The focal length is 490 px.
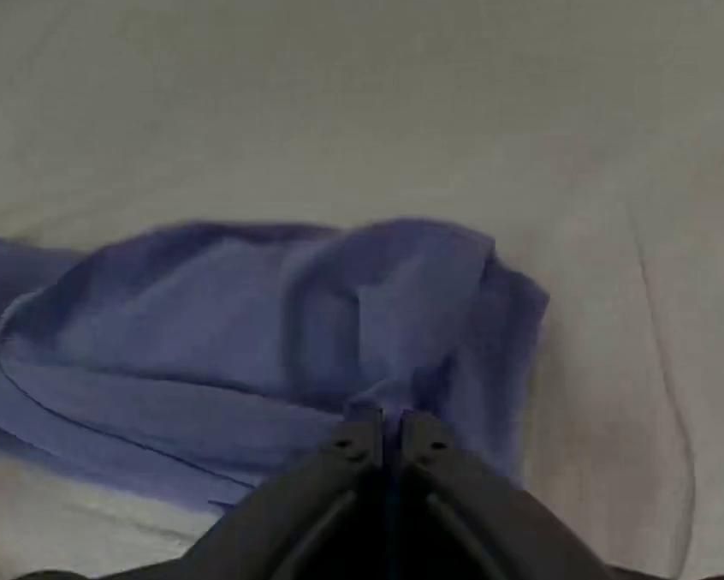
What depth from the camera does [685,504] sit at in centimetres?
15.7

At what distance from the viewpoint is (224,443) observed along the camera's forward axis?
16.7 cm

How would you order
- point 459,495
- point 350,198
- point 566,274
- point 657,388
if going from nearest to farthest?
point 459,495 → point 657,388 → point 566,274 → point 350,198

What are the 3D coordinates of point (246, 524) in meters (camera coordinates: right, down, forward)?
(-0.019, 0.038, 0.073)

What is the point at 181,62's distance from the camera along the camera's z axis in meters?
0.392

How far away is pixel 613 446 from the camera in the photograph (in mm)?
177

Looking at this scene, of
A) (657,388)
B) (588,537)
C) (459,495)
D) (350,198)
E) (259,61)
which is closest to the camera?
(459,495)

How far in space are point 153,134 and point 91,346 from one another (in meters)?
0.203

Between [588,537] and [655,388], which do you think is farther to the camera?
[655,388]

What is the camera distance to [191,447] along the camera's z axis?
0.169m

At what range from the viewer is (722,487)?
6.10 inches

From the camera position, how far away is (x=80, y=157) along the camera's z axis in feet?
1.096

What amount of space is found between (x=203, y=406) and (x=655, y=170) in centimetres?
26.1

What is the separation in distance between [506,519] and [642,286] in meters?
0.180

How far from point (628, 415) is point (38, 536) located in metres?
0.264

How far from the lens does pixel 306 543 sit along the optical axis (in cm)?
7.1

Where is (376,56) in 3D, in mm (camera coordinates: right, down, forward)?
(10, -179, 344)

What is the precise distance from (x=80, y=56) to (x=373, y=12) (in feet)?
1.121

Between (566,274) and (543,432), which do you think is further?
(566,274)

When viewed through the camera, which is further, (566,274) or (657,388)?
(566,274)

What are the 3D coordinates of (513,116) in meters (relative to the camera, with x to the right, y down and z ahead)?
(0.096, -0.108, 0.282)

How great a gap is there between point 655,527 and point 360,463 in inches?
5.65

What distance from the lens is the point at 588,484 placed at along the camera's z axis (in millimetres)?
171
